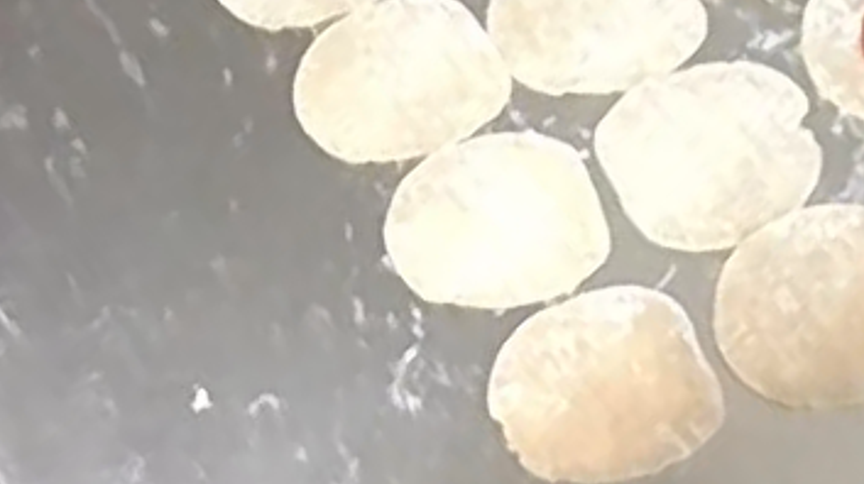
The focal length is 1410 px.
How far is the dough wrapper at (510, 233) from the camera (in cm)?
53.4
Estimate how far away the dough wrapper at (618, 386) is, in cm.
51.2
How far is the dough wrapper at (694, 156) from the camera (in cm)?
55.0
